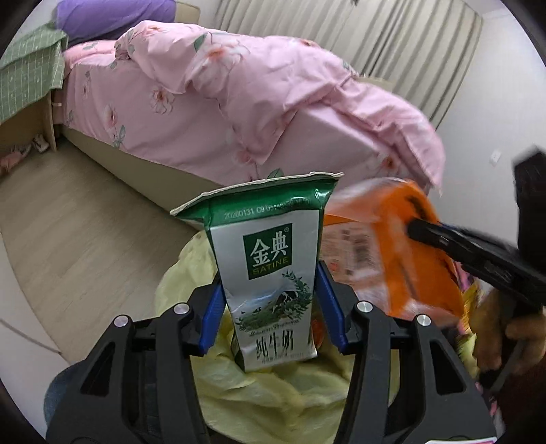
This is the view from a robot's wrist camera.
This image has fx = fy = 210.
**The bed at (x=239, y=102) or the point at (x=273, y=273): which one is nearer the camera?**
The point at (x=273, y=273) is the nearer one.

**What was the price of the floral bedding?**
It cannot be determined from the photo.

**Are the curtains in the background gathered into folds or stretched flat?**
Gathered into folds

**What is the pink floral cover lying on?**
The pink floral cover is lying on the bed.

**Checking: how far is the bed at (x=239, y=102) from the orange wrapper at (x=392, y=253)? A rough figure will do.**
I get 346 millimetres.

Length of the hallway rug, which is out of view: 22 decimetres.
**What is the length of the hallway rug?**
The hallway rug is 22 decimetres long.

